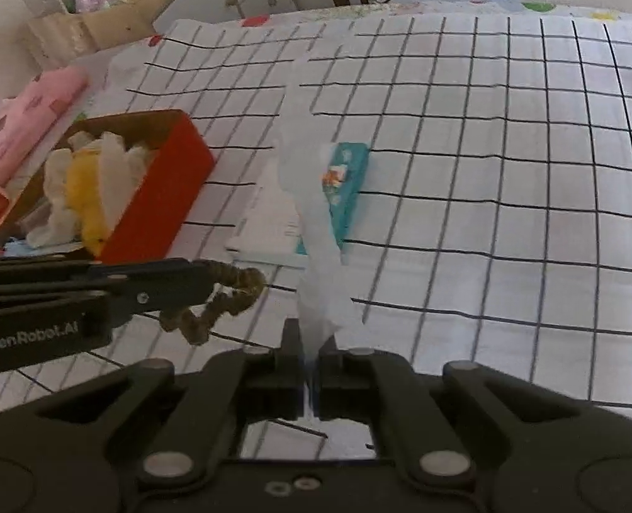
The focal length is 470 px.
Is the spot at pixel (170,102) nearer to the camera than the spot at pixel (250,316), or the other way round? the spot at pixel (250,316)
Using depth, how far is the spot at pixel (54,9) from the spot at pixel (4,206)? about 46.4 cm
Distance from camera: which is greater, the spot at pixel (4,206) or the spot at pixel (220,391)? the spot at pixel (4,206)
